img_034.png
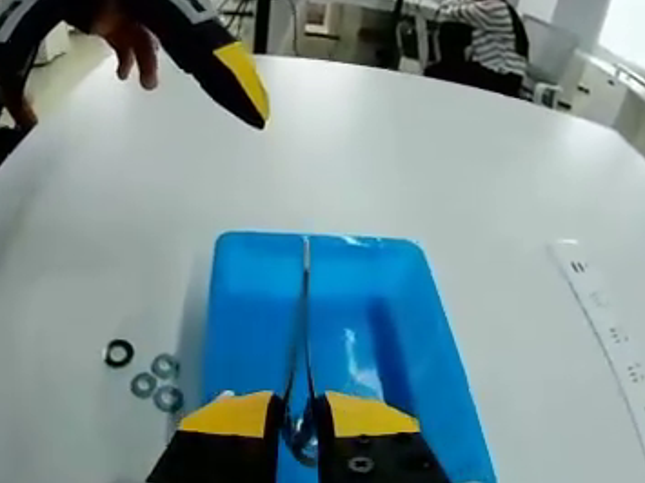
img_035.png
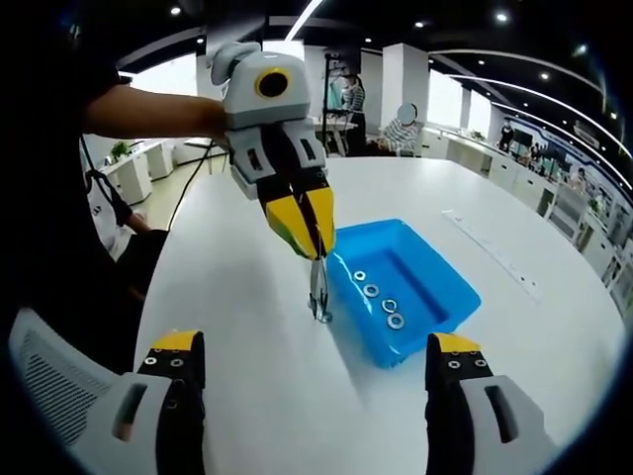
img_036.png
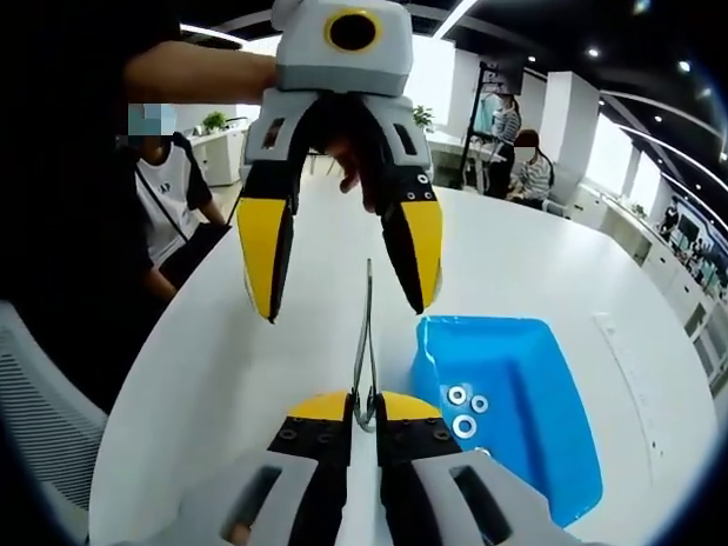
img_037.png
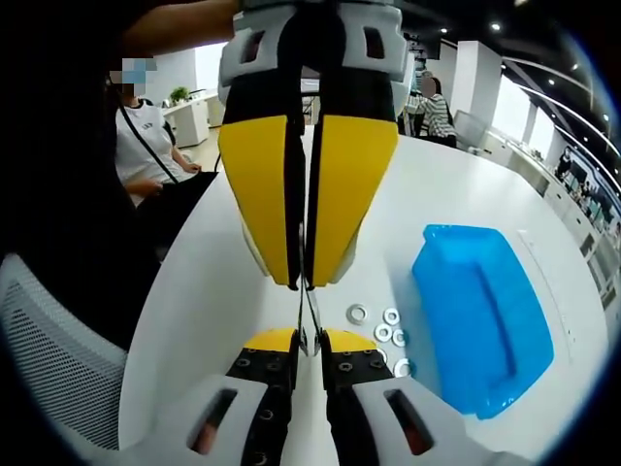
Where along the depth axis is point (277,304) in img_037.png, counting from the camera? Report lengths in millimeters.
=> 164 millimetres
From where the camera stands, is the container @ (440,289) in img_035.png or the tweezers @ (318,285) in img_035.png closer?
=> the tweezers
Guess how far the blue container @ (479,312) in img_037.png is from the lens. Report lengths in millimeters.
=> 147 millimetres
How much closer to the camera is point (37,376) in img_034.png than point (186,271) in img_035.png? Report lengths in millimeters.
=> 96 millimetres
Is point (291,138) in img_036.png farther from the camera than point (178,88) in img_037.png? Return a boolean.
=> false
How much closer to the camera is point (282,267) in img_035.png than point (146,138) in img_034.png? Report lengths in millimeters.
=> 85 millimetres
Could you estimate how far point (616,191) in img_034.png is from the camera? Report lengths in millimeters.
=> 490 millimetres
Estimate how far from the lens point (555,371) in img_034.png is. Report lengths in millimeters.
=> 237 millimetres
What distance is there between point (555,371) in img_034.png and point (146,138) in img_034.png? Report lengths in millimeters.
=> 434 millimetres
